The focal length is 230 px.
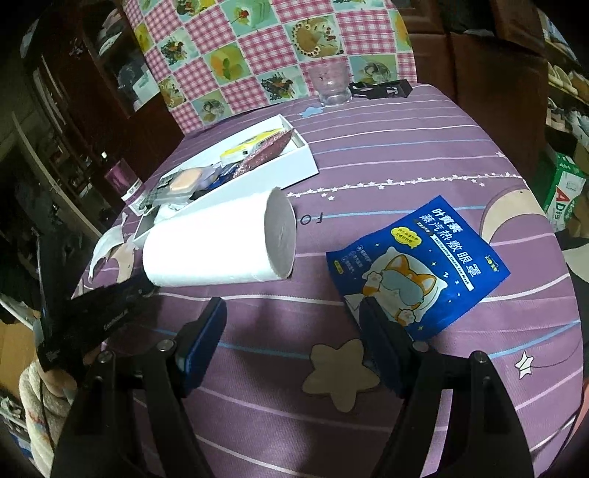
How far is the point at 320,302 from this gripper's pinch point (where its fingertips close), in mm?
37

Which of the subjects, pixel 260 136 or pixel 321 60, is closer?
pixel 260 136

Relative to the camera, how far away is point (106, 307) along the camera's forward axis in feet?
0.479

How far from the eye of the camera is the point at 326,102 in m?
0.415

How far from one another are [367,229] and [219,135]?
53.9 centimetres

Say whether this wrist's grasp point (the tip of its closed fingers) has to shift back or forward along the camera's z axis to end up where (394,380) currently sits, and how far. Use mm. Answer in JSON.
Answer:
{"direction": "back", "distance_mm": 68}

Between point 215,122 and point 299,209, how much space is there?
59.5 cm

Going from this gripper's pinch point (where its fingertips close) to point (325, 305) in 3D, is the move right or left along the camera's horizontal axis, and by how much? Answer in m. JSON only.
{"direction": "right", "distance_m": 0.023}

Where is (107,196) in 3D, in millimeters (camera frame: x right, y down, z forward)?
(-1311, -325, 1189)

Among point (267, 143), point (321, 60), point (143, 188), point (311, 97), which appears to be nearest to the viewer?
point (267, 143)

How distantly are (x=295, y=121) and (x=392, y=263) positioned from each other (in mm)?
376

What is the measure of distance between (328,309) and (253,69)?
1.986 ft

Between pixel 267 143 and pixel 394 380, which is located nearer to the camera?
pixel 394 380

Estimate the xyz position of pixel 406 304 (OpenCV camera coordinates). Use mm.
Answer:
(75, 41, 131)

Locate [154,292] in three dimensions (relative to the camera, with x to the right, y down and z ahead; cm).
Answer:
(-16.6, 6.0, 23.4)

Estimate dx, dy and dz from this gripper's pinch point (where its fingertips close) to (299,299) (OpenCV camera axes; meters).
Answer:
(0.005, 0.006, 0.039)

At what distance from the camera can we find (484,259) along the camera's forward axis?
123 mm

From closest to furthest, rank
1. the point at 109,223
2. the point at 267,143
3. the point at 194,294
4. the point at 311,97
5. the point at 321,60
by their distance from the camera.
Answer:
the point at 194,294, the point at 267,143, the point at 321,60, the point at 311,97, the point at 109,223

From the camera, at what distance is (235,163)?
1.018 ft

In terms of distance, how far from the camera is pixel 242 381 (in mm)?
138

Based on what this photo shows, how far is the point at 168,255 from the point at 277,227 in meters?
0.097

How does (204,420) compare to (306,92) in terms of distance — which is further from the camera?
(306,92)

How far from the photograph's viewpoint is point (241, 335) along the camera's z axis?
163mm

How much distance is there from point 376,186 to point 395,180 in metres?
0.023

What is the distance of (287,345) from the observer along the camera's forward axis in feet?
0.481

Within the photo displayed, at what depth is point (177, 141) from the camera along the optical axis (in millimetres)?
738

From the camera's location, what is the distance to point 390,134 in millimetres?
270
